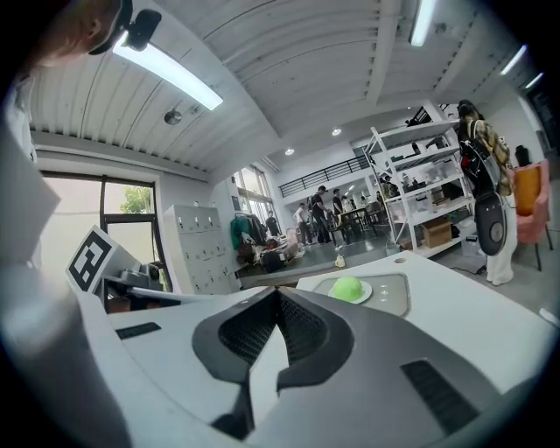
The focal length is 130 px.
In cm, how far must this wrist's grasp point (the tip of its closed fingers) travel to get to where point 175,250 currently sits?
215.5

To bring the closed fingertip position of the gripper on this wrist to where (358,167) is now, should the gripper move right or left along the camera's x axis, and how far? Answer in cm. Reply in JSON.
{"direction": "right", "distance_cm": 281.2}

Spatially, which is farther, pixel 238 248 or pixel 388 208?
pixel 238 248

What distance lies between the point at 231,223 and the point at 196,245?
1.441 m

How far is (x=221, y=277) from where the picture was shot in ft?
6.635

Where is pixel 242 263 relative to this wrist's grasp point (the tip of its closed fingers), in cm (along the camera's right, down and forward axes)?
(-89.2, 102.2, 310.1)

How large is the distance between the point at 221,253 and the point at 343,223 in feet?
8.718

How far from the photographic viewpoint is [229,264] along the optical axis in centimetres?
230.2

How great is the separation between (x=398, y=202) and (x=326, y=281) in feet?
5.887

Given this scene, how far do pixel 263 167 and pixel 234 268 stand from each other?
11.527 ft

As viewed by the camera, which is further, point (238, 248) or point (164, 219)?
point (238, 248)

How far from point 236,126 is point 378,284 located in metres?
2.516

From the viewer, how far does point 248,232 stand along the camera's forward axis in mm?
3183

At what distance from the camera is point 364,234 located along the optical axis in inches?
122.88

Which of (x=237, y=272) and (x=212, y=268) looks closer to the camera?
(x=212, y=268)

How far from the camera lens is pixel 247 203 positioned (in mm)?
4234

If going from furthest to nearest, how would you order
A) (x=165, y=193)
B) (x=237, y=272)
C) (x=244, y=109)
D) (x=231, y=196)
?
(x=231, y=196) > (x=237, y=272) > (x=165, y=193) > (x=244, y=109)

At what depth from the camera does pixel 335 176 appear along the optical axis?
4220 mm

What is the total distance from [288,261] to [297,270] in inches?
21.95

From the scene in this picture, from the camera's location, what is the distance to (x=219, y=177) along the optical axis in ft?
9.247

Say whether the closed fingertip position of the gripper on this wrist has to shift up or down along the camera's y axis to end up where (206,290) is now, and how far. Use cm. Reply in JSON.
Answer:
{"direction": "down", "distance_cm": 96.2}

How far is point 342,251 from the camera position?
2.408 meters

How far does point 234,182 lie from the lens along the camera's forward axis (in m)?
3.951

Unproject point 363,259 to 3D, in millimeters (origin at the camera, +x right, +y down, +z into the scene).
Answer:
(1384, 614, 1876)

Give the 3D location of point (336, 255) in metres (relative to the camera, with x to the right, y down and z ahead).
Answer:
(1.116, 0.642, 2.364)

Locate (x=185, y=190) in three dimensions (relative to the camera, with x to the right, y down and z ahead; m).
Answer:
(-1.841, -0.620, 2.260)

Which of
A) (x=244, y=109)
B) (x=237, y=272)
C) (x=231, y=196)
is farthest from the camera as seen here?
(x=231, y=196)
